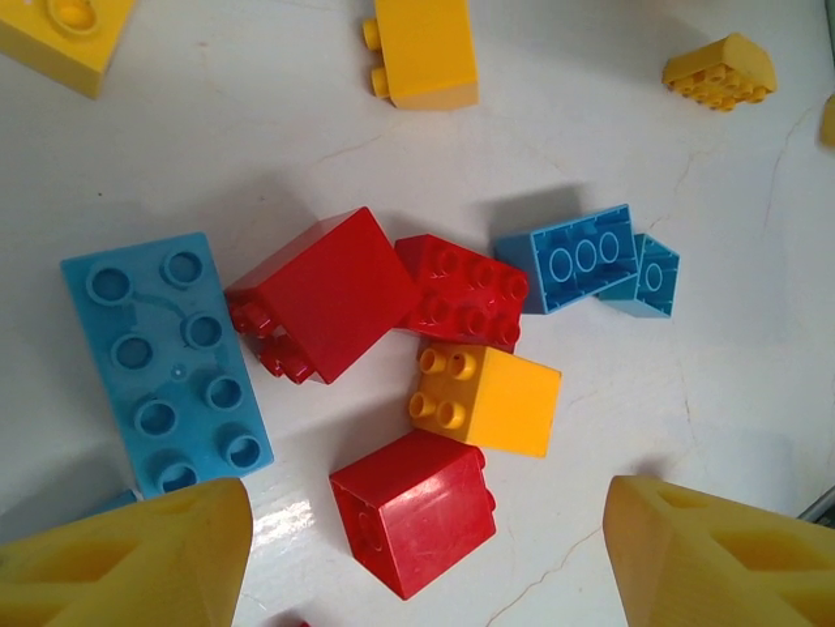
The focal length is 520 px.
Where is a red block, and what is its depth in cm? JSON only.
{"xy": [415, 503], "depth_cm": 14.9}
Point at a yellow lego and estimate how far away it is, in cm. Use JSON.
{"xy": [483, 397], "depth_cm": 16.3}
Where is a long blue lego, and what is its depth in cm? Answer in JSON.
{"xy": [149, 299], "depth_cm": 11.9}
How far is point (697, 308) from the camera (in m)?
0.300
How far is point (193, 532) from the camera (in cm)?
7.4
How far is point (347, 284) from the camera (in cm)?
13.6
